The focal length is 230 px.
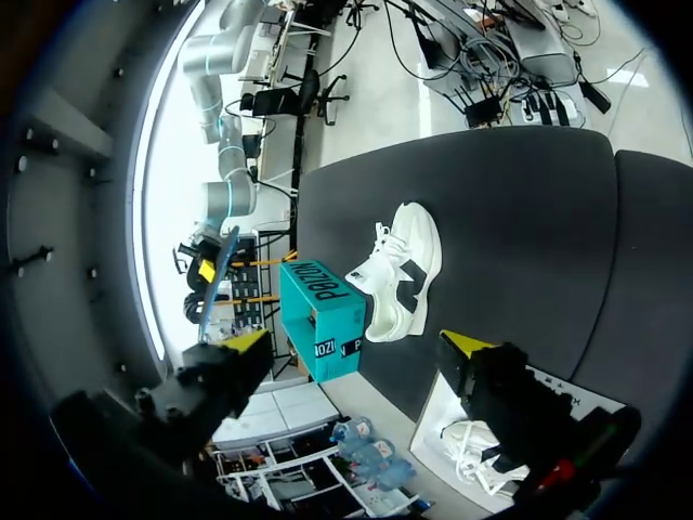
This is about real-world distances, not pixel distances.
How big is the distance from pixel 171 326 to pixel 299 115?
363.3 cm

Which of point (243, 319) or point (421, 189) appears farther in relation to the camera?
point (243, 319)

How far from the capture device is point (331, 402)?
287.9 cm

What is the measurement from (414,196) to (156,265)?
3.617 meters

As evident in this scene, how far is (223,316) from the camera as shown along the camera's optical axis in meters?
2.956

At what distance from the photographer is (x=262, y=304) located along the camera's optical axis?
296.1 cm

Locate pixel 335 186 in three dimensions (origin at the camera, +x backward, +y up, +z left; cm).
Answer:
(-78.8, 24.1, 5.9)

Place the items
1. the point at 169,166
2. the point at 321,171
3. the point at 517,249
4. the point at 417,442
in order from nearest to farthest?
the point at 517,249, the point at 417,442, the point at 321,171, the point at 169,166

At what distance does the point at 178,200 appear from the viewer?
245.7 centimetres

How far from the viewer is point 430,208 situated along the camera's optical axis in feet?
1.438

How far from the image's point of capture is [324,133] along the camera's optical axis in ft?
8.427

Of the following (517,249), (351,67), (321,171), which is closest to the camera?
(517,249)

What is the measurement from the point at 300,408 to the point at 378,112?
3.675 meters

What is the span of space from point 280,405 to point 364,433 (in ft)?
4.445

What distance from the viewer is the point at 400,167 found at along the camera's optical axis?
19.78 inches

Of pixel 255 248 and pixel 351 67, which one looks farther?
pixel 255 248

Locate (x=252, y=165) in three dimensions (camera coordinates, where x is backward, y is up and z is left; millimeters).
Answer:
(-2818, 1256, 1388)

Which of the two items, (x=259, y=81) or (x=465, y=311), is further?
(x=259, y=81)

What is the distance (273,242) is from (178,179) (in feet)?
5.827

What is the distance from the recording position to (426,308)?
45.3cm

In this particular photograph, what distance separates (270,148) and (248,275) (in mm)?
1893

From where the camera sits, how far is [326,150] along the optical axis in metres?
2.538

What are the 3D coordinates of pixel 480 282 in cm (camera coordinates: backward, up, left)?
(-34.9, -4.8, -22.3)
